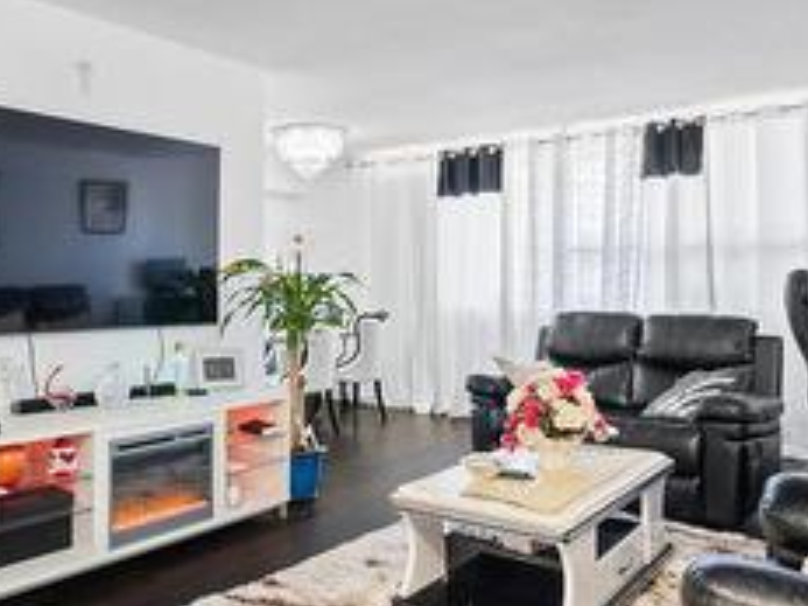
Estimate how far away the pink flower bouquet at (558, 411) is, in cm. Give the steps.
Opposite edges: (502, 430), (616, 430)
Actual size ≈ 39.3 cm
Size in pixels = 616 - 502 = 114 px
Focal length ≈ 760 px
Distance = focal length × actual size / size in pixels = 760 × 39.3 / 114 = 262.0 cm
